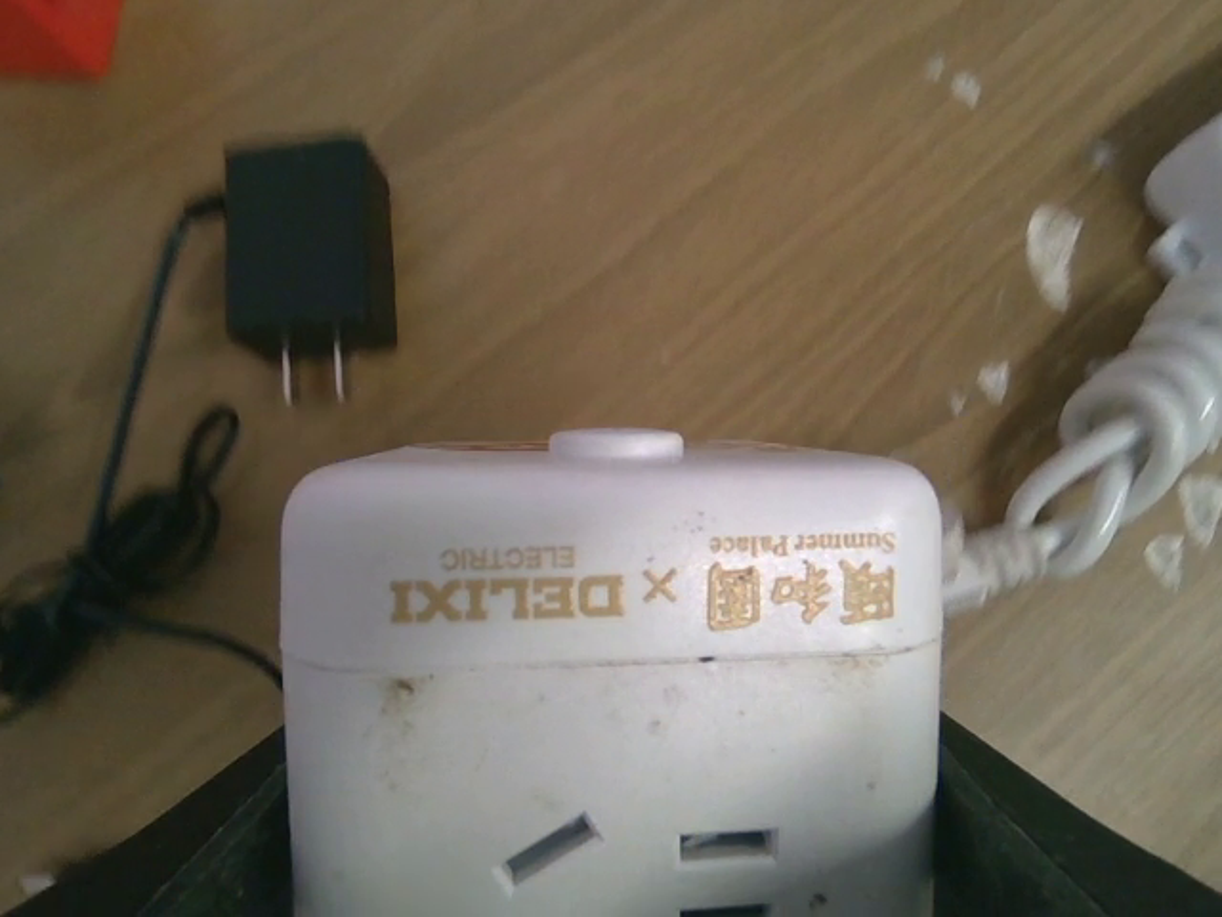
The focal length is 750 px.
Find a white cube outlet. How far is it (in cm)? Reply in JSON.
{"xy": [613, 673], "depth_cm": 5.7}
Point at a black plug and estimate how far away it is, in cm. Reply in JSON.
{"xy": [308, 205], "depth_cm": 17.7}
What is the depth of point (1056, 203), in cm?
19.7
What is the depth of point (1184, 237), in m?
0.19
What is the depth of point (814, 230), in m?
0.20
